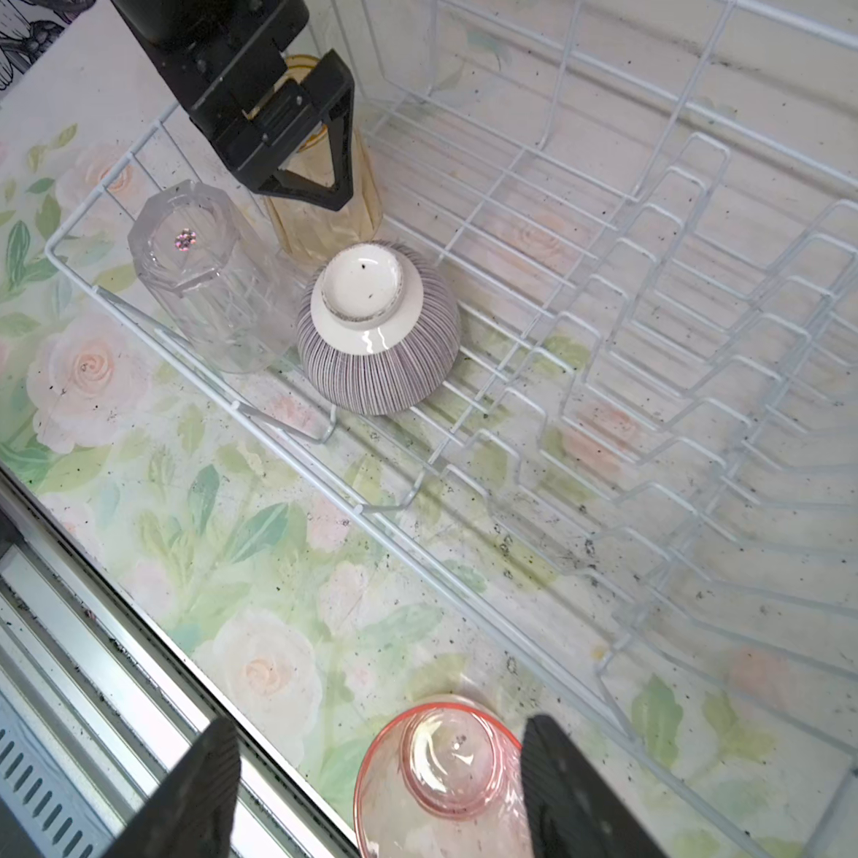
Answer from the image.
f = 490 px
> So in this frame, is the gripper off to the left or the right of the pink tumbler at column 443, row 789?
left
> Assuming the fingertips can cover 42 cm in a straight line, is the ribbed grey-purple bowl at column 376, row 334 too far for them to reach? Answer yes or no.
no
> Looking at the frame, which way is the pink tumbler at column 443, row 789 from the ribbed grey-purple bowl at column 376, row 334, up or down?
down
